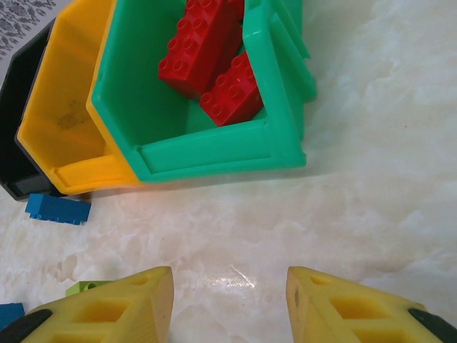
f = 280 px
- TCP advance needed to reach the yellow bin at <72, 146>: 19.2 centimetres
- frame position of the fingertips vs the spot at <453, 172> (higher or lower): Lower
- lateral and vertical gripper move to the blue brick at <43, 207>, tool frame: Left: 17.2 centimetres; down: 6.8 centimetres
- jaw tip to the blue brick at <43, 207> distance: 24.0 centimetres
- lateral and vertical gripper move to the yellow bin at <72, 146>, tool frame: Left: 15.4 centimetres; down: 2.2 centimetres
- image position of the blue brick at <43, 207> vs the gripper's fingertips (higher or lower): Higher
